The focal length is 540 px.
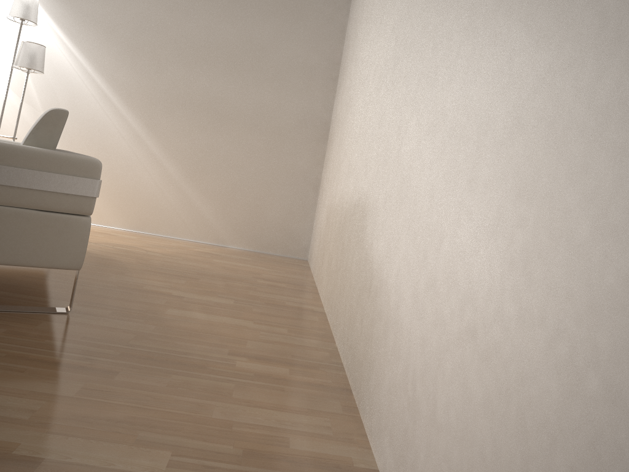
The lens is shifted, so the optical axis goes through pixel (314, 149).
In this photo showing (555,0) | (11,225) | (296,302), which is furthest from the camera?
(296,302)

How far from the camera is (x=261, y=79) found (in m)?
4.63

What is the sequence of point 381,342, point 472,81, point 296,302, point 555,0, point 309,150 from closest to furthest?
point 555,0
point 472,81
point 381,342
point 296,302
point 309,150

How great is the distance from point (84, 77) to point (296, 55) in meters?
1.80

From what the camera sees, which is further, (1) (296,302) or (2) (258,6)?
(2) (258,6)

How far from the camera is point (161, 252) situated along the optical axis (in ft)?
12.0

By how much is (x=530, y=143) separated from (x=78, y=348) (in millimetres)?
1491

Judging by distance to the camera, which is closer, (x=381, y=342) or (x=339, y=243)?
(x=381, y=342)

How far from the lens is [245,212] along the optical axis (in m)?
4.55

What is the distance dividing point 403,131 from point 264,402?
854 millimetres

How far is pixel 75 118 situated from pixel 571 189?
454 cm

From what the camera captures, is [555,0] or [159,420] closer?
[555,0]

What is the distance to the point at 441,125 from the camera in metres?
1.19

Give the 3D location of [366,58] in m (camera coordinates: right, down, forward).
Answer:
(0.27, -0.49, 2.85)

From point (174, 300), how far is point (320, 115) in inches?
99.1

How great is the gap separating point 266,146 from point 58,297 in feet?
8.51

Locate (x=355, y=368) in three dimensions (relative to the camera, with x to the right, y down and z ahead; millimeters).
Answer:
(129, 680, 1676)

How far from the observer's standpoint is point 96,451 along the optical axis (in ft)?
3.58

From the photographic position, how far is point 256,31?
4.65m

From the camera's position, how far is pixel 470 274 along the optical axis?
0.87 meters

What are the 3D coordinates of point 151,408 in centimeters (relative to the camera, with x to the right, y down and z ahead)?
(-40, 64, 132)

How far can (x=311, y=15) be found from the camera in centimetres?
469

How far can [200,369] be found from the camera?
1643 mm
